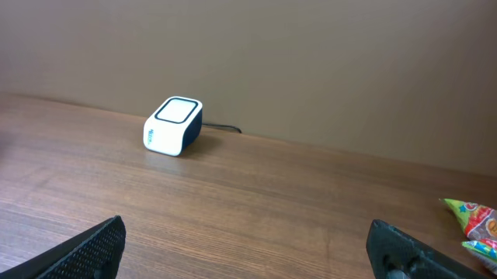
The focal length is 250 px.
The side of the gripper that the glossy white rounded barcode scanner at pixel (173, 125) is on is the left.
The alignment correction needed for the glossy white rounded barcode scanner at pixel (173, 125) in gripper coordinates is 0.15 metres left and 0.11 metres down.
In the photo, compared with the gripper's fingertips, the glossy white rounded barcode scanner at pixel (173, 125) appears higher.
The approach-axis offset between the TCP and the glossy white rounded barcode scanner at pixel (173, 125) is 0.39 metres.
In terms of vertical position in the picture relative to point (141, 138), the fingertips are further down.
